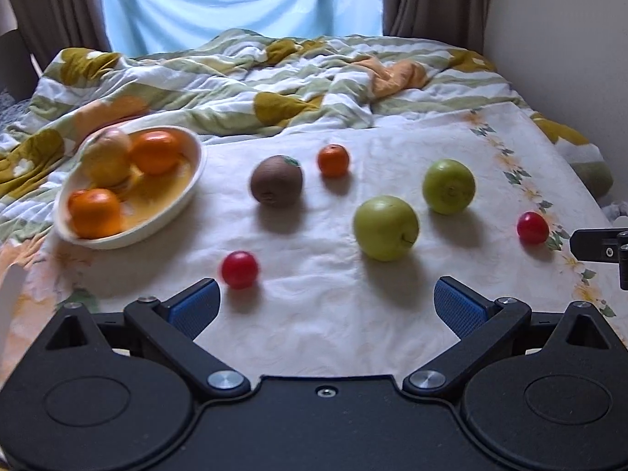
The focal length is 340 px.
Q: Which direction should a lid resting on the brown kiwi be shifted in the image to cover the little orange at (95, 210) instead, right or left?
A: left
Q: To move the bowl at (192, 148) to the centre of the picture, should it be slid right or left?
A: right
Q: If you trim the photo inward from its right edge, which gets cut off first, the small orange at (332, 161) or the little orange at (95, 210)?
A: the small orange
